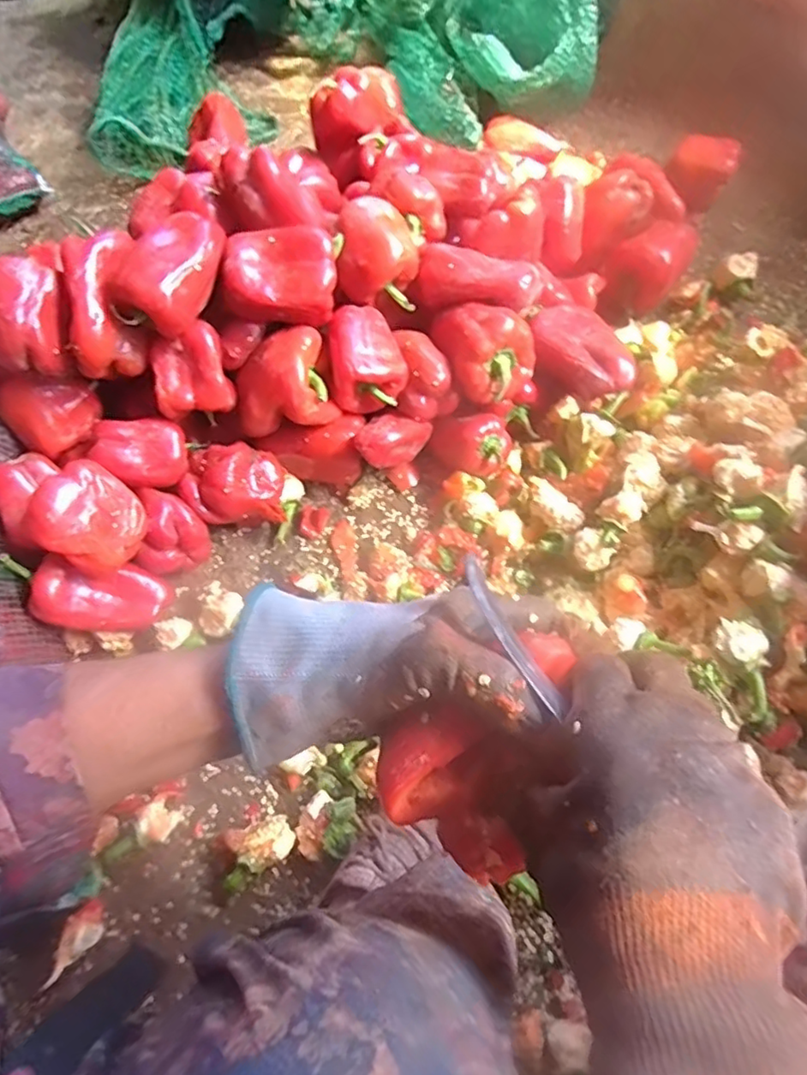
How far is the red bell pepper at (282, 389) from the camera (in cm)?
54.4
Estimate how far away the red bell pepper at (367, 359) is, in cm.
56.2
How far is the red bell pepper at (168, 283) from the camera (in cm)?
46.6
